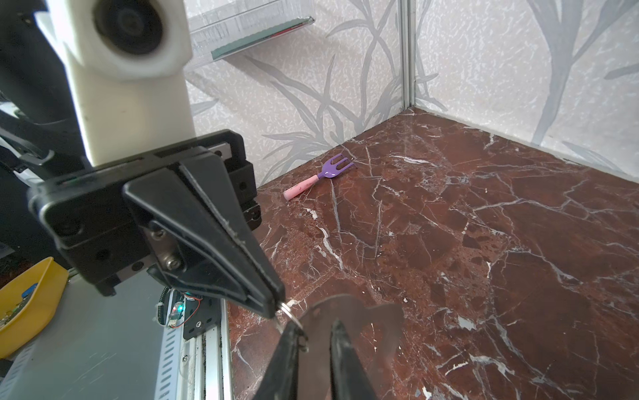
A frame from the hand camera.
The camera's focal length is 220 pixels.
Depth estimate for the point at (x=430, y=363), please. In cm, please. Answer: about 28.8 centimeters
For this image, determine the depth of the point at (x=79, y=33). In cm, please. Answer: about 7.0 centimeters
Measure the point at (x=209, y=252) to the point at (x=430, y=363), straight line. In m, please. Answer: about 0.324 meters
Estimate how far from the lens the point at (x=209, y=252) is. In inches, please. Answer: about 3.8 inches
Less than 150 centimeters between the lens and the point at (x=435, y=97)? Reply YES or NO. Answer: YES
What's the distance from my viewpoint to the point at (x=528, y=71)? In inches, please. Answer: about 18.3 inches
